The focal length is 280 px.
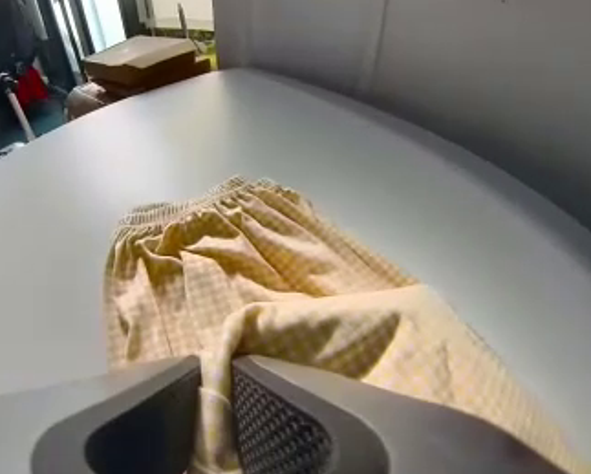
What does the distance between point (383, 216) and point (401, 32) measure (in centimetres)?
34.2

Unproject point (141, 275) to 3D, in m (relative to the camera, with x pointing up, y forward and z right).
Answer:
(-0.029, 0.173, -0.107)

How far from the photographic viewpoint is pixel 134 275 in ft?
0.59

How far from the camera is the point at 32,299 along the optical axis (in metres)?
0.16

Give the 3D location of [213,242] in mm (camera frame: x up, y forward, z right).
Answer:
(-4, 194, -59)

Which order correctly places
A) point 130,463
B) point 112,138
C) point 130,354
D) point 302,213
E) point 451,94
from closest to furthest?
point 130,463, point 130,354, point 302,213, point 112,138, point 451,94

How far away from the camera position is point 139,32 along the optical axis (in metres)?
1.11

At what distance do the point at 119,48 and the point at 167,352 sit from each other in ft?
2.59

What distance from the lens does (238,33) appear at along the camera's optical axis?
527mm

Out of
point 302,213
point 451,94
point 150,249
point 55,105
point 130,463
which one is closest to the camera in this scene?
point 130,463

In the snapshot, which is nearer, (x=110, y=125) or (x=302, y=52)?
(x=110, y=125)

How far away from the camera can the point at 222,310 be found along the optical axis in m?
0.15

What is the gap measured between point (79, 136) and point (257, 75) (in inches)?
14.78

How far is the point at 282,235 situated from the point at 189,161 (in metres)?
0.17

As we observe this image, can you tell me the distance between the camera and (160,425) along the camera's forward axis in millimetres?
73

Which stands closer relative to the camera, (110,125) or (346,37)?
(110,125)

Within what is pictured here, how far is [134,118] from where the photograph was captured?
0.37m

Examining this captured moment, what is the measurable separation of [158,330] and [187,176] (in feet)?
0.62

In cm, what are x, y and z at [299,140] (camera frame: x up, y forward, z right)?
(12.7, 35.5, 0.8)

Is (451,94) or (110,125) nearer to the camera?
(110,125)

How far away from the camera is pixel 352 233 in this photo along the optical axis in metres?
0.25

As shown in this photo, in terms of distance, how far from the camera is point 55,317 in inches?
6.19

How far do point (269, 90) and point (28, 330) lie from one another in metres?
0.50
